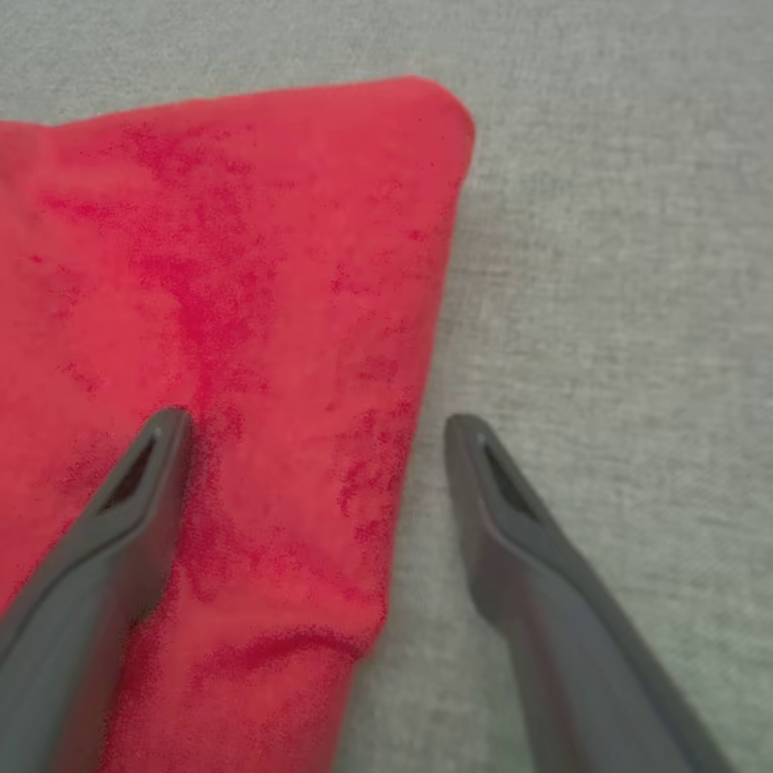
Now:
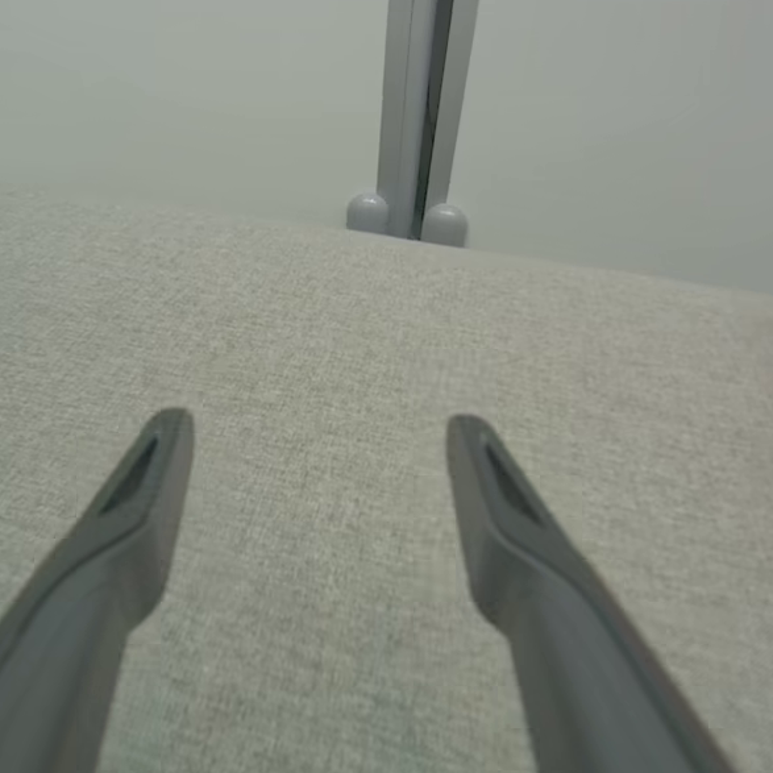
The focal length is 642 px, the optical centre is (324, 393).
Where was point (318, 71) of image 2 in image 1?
out of view
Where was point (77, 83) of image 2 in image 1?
out of view
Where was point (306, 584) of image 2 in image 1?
[590, 102]
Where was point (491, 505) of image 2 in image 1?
on the gripper
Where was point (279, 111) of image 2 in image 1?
out of view
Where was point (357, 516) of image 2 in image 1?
[627, 52]
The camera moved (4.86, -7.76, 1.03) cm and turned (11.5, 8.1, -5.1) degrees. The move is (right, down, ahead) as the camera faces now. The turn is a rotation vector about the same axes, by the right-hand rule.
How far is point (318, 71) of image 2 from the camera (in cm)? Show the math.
Match in image 1: out of view, so can't triangulate
Depth ≈ 51.4 cm
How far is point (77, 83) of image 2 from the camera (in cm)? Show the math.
Match in image 1: out of view, so can't triangulate
Depth ≈ 58.2 cm
